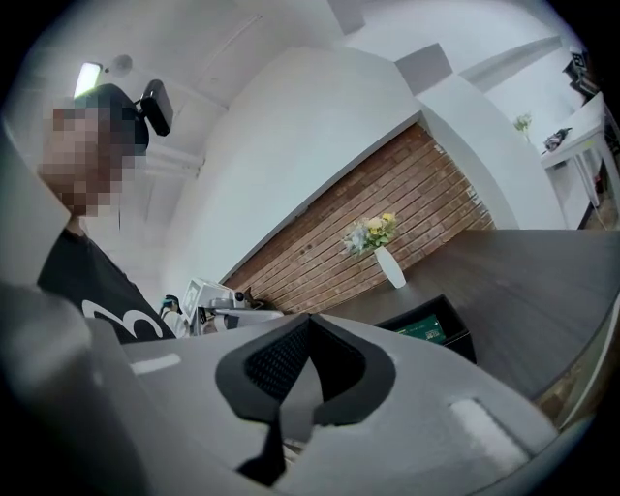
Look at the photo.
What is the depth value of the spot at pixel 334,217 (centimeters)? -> 91.4 centimeters
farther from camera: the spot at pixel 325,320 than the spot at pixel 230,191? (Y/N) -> N
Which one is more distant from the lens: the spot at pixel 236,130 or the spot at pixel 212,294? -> the spot at pixel 236,130
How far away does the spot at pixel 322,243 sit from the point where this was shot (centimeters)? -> 96.6 centimeters
